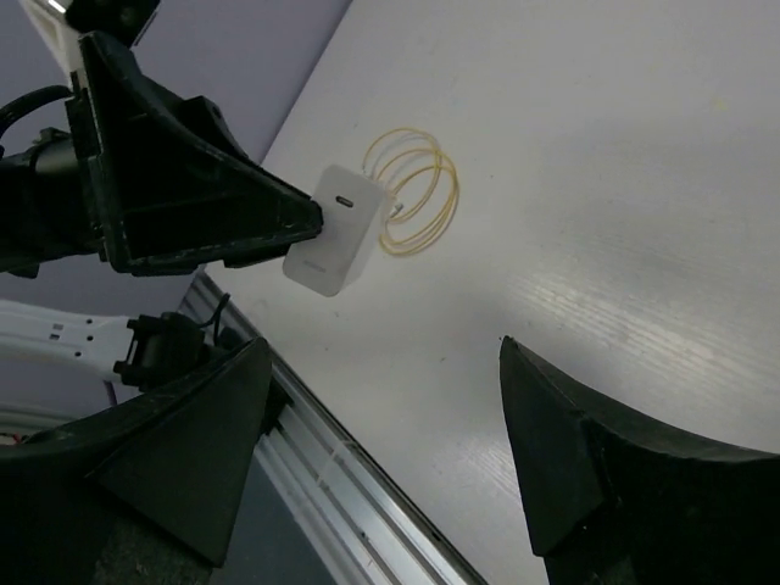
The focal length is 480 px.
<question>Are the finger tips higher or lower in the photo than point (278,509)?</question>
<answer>higher</answer>
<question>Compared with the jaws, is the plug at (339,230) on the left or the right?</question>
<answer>left</answer>
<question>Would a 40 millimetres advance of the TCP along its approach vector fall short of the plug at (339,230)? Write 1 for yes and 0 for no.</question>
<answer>1</answer>
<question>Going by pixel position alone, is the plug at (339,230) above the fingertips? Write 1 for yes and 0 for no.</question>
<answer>1</answer>
